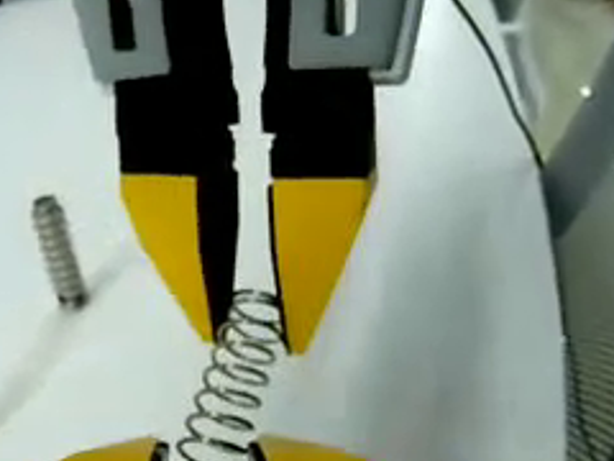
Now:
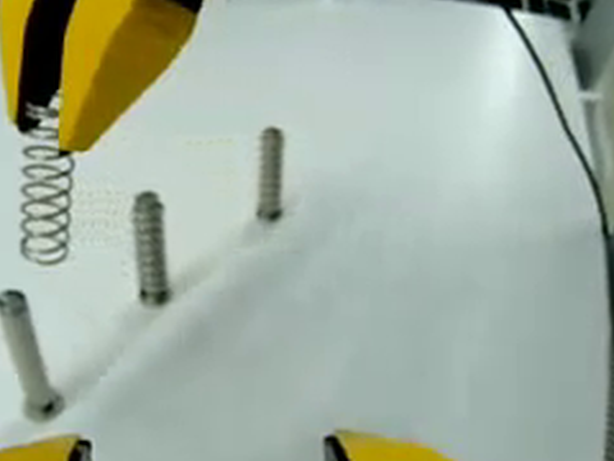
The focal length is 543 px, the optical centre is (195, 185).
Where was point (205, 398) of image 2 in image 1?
[135, 398]
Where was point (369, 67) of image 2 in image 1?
hidden
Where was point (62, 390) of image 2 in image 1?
out of view
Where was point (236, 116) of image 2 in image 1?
hidden
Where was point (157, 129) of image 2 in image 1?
[68, 126]
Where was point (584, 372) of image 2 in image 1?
[532, 313]
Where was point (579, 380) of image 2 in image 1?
[527, 322]
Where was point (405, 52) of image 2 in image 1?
hidden
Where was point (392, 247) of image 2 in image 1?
hidden
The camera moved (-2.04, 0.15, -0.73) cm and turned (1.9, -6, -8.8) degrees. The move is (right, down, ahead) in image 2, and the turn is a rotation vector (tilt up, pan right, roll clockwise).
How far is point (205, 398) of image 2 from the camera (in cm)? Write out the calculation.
Match in image 1: (135, 398)
Lens distortion: too large to triangulate
Estimated depth ≈ 21.3 cm
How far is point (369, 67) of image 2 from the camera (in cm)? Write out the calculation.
Match in image 1: hidden, so can't triangulate
Estimated depth ≈ 68.2 cm
